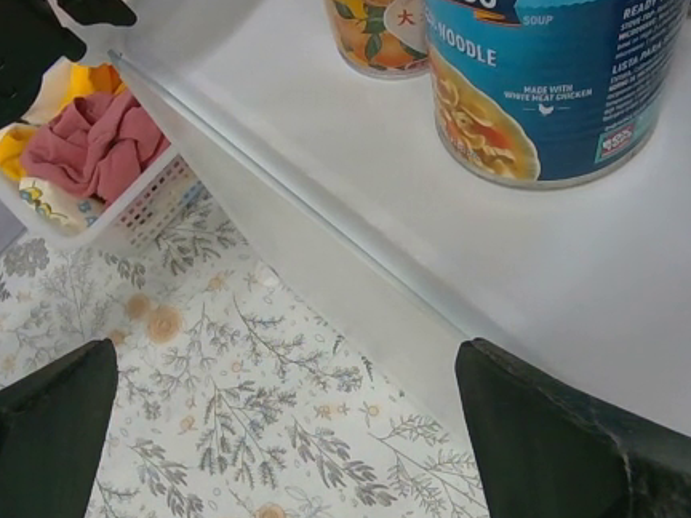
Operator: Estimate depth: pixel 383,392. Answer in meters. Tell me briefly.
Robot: It's 0.530 m away.
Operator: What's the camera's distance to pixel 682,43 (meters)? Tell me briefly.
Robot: 0.256 m.
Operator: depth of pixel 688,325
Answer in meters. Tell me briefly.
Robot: Roughly 0.207 m from the viewpoint.
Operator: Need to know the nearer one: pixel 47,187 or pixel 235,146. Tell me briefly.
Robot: Pixel 235,146 is nearer the lens.
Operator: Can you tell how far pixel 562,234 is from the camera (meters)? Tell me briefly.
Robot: I'd say 0.231 m.
